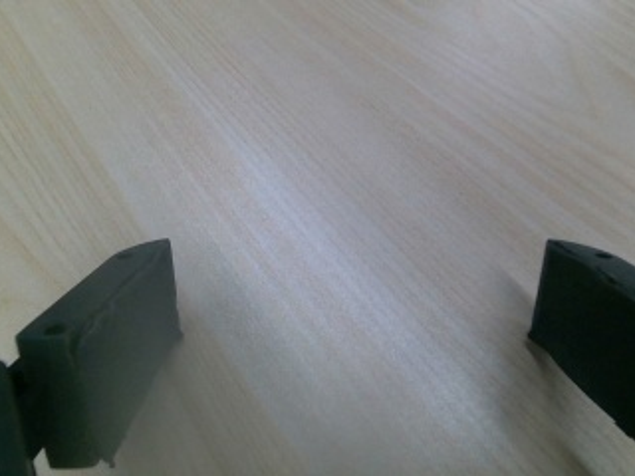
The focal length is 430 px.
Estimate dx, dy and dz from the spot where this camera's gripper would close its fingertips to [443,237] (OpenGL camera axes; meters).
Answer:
(0.024, 0.007, -0.001)

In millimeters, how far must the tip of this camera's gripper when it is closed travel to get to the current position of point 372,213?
15

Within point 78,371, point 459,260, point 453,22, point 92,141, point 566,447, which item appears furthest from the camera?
point 453,22

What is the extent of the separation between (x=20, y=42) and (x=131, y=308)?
0.14 m

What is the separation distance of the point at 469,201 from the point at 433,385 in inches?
2.01

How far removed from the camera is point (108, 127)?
0.434 feet

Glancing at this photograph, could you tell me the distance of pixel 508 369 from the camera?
97mm

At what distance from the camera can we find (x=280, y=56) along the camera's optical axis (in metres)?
0.15

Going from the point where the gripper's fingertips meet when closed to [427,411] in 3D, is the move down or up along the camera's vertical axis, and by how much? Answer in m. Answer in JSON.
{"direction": "down", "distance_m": 0.031}

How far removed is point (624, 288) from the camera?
6.8cm

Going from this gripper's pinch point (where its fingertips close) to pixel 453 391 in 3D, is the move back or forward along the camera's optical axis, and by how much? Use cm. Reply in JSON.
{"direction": "back", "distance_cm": 1.8}

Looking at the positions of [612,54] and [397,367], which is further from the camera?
[612,54]

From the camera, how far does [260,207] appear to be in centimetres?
11.8

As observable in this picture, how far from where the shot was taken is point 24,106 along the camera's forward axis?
0.450 ft

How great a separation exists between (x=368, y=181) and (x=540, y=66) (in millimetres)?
76

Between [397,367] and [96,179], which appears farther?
[96,179]

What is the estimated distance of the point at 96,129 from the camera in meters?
0.13

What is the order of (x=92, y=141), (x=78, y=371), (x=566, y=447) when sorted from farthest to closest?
(x=92, y=141) → (x=566, y=447) → (x=78, y=371)

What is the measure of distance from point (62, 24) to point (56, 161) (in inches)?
2.58

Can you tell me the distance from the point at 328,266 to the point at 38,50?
131 mm

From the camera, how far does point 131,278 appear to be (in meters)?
0.07

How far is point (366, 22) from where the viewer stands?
0.15 m

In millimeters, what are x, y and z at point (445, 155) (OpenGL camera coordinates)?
(37, 24, -126)

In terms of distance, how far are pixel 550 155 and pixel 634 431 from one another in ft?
0.27

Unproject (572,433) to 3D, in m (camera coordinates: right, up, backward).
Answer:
(0.054, -0.041, -0.090)

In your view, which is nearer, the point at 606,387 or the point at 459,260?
the point at 606,387

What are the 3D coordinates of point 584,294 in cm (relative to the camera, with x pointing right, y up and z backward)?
(4.7, -1.0, -7.5)
